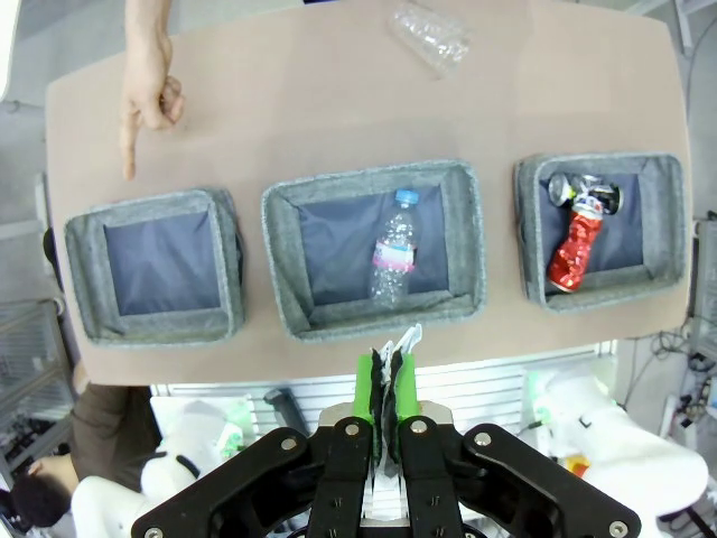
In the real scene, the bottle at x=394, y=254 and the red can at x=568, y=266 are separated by 261 mm, point to point.
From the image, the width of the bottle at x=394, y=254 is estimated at 54 mm.
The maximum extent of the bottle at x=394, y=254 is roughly 165 mm.
